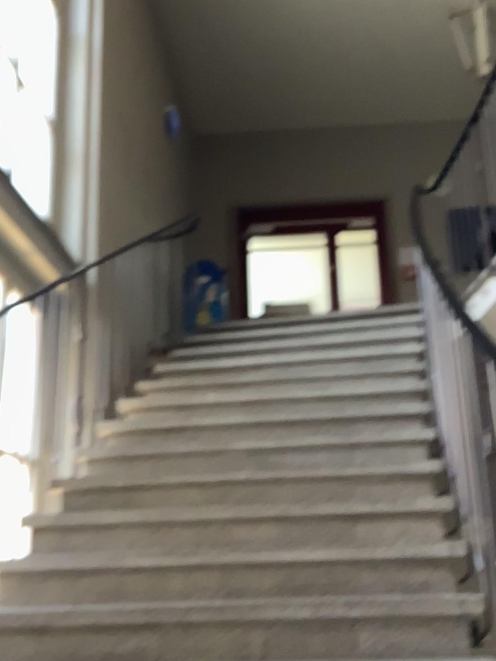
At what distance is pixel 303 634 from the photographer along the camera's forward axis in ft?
9.09

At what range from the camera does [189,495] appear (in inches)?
142

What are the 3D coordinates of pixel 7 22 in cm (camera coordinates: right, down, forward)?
(-118, -151, 440)

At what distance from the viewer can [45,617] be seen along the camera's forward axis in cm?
294

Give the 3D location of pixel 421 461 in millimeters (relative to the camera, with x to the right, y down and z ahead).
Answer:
(713, 537, 3771)

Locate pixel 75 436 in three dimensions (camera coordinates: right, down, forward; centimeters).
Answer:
(-81, 49, 430)

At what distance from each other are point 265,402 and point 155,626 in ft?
6.26

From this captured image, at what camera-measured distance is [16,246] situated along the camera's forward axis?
452 cm

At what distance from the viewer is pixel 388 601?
110 inches

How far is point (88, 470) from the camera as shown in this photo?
3.94 m

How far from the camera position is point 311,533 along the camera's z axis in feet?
10.6

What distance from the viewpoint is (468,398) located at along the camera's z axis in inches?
109

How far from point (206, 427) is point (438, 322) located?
170 cm

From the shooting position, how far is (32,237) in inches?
180
